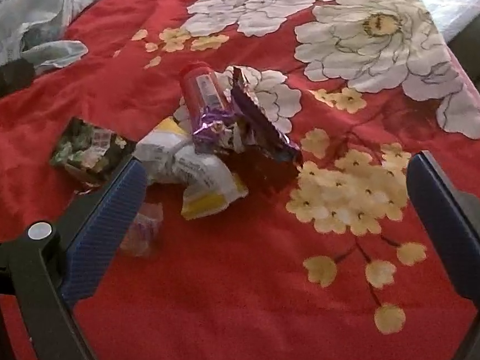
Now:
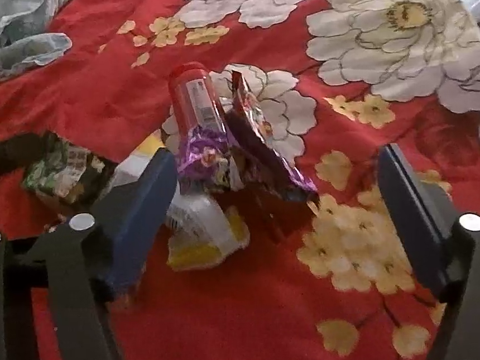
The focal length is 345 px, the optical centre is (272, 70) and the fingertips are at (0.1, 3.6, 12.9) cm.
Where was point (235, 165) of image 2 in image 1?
[237, 133]
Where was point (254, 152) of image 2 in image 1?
[253, 119]
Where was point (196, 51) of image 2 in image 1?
[201, 55]
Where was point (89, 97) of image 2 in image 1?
[107, 92]
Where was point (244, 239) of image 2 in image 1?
[244, 191]
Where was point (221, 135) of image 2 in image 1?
[226, 113]
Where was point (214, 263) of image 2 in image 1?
[220, 209]
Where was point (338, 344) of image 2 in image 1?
[320, 276]
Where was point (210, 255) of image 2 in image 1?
[217, 202]
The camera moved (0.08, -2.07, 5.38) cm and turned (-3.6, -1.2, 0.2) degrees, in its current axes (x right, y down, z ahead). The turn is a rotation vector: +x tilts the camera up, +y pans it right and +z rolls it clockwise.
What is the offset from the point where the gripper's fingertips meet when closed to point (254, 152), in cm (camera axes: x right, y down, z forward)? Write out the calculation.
In image 1: (253, 119)
Lens distortion: small
Without the rotation = (253, 119) rotated by (3.6, 1.2, -0.2) degrees = (260, 97)
Parallax in y = 97 − 152 = -55 px
Pixels from centre = 97 − 70 = 27 px
Depth = (focal length × move down − pixels from centre × move ahead) ÷ parallax = (345 × (-2.07) − 27 × 5.38) ÷ (-55) = (-714.15 − 145.26) ÷ (-55) = -859.41 ÷ (-55) = 15.6 cm
Right of the camera = (x − centre x) × depth ÷ focal length = (254 − 272) × 15.6 ÷ 345 = -0.8 cm
Down from the camera = (y − centre y) × depth ÷ focal length = (152 − 70) × 15.6 ÷ 345 = 3.7 cm
Offset = (right, down, depth) − fingertips = (-0.8, 3.7, 15.6) − (0.1, 3.6, 12.9) = (-0.9, 0.1, 2.7) cm
Would closing now pinch that exact spot? no
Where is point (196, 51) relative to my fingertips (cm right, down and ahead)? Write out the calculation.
In image 1: (201, 55)
Lens distortion: small
Without the rotation = (201, 55) rotated by (3.6, 1.2, -0.2) degrees = (208, 34)
Parallax in y = 34 − 51 = -17 px
Pixels from centre = 34 − 70 = -36 px
Depth = (focal length × move down − pixels from centre × move ahead) ÷ parallax = (345 × (-2.07) − (-36) × 5.38) ÷ (-17) = (-714.15 − (-193.68)) ÷ (-17) = -520.47 ÷ (-17) = 30.6 cm
Right of the camera = (x − centre x) × depth ÷ focal length = (196 − 272) × 30.6 ÷ 345 = -6.7 cm
Down from the camera = (y − centre y) × depth ÷ focal length = (51 − 70) × 30.6 ÷ 345 = -1.7 cm
Offset = (right, down, depth) − fingertips = (-6.7, -1.7, 30.6) − (0.1, 3.6, 12.9) = (-6.8, -5.3, 17.7) cm
Would closing now pinch that exact spot? no
